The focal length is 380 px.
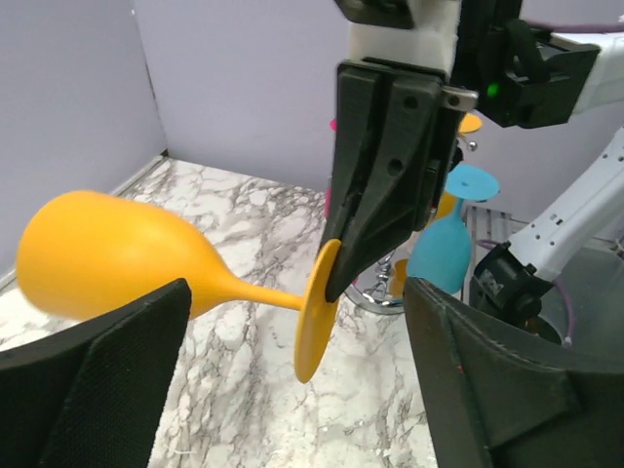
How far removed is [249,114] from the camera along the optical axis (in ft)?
2.780

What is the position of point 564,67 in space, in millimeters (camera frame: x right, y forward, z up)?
(168, 255, 116)

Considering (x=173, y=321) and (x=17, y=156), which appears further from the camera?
(x=17, y=156)

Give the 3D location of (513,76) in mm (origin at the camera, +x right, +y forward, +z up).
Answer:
(129, 247, 106)

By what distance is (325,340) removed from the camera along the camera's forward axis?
0.709 feet

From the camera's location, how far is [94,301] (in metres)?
0.201

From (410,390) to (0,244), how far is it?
0.688m

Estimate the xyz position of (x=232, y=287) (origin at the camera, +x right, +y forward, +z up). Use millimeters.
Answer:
(-45, 208, -26)

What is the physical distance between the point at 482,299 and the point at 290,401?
12.25 inches

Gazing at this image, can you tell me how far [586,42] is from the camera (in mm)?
272

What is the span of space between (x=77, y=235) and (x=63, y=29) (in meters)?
0.640

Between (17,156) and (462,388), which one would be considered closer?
(462,388)

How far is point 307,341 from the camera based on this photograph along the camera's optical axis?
0.623 feet

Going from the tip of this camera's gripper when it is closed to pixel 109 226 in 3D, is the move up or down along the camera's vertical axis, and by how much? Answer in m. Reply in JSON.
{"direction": "up", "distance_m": 0.025}

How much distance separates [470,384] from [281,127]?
2.663ft

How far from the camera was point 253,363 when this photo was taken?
0.532 meters

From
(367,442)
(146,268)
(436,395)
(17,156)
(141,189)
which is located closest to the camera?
(436,395)

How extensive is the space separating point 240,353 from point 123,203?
1.224ft

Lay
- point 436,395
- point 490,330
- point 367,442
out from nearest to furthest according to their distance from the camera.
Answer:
1. point 490,330
2. point 436,395
3. point 367,442

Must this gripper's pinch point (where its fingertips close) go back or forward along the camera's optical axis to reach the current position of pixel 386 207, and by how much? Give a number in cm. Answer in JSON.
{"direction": "forward", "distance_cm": 7.6}

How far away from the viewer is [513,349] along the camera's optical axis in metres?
0.077

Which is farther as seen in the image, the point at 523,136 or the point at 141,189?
the point at 141,189

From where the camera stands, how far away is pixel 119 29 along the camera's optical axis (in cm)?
74.8

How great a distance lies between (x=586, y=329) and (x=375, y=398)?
36.7 centimetres

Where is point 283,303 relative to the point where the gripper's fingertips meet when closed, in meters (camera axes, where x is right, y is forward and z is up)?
(-0.010, 0.054, -0.016)

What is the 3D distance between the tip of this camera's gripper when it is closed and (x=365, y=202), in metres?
0.078

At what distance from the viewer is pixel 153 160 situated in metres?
0.926
